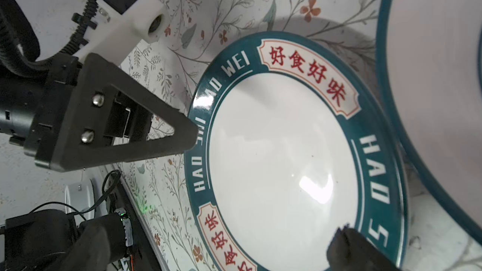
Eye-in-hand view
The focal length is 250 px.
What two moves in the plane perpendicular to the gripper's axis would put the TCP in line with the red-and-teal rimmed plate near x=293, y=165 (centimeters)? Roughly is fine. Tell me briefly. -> Shift 5 cm right and 3 cm down.
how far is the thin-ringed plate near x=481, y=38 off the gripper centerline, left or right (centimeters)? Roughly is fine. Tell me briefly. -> 11 cm right, roughly.
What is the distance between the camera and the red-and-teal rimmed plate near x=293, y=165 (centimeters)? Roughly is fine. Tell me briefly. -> It's 17 cm away.
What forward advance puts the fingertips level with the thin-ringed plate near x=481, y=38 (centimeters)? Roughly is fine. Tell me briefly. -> About 4 cm.
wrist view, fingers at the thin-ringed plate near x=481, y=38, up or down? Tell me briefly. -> Shift up.
